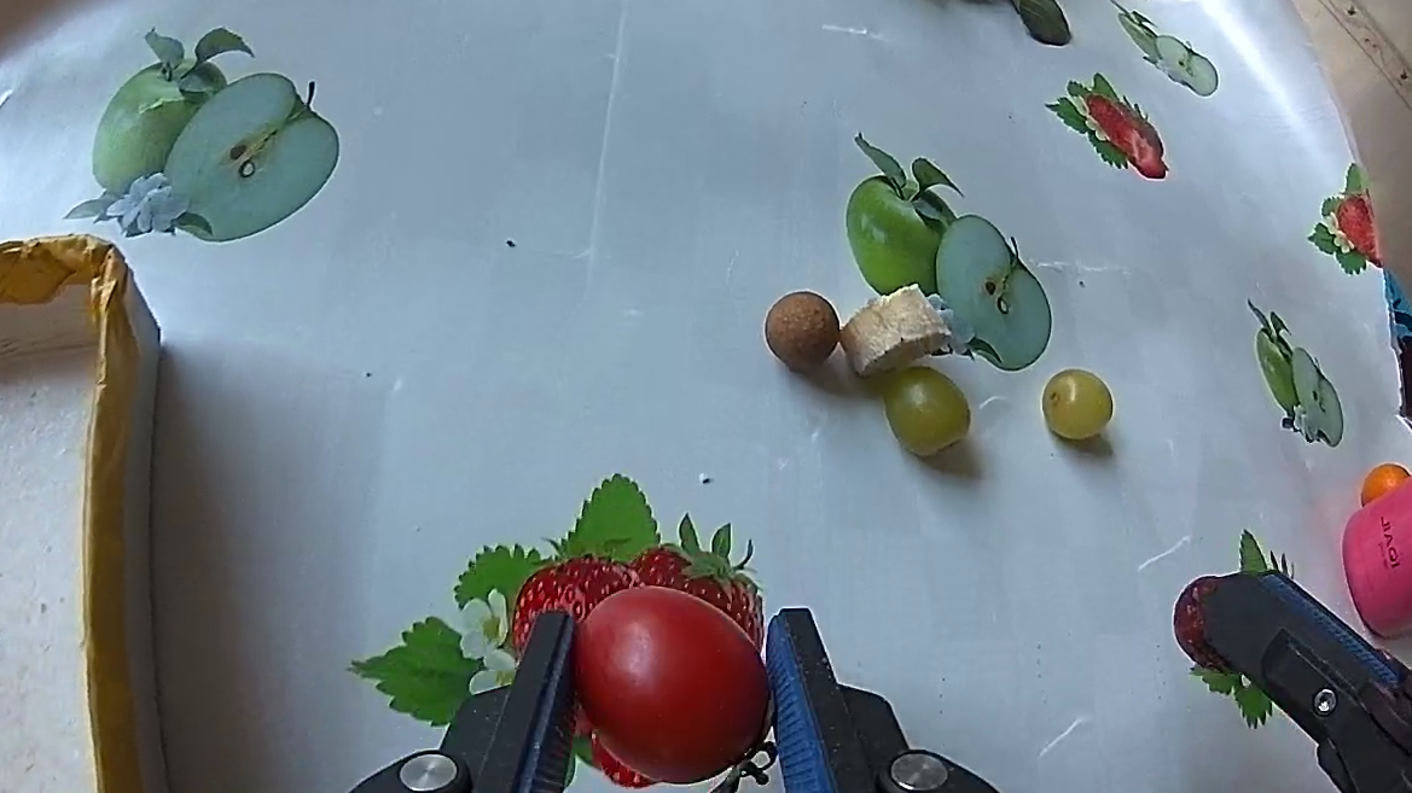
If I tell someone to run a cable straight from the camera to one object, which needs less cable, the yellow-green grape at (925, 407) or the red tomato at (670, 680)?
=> the red tomato
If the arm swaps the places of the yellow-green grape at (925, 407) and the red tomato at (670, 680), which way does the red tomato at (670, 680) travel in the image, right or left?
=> right
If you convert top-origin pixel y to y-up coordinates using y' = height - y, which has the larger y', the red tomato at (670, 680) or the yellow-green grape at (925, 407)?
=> the yellow-green grape
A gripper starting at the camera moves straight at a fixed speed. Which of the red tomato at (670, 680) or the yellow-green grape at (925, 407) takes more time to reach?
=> the yellow-green grape
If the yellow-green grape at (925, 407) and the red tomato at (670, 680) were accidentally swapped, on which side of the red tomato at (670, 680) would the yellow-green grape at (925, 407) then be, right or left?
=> left
